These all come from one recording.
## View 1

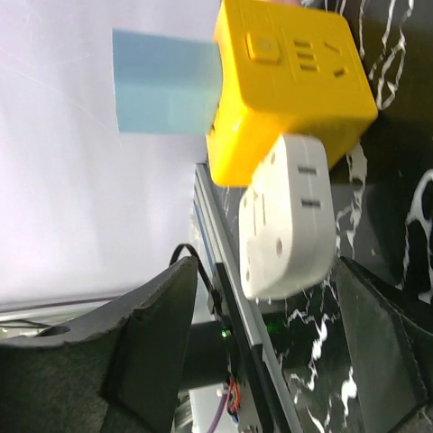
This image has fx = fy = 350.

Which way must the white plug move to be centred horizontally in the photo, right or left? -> left
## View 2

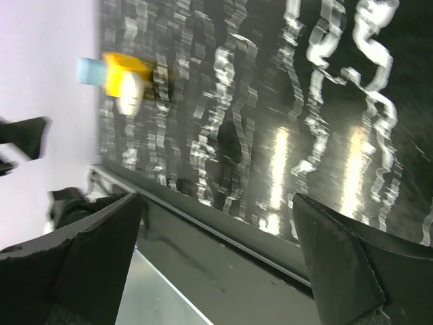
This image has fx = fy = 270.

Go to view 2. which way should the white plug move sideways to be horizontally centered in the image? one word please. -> right
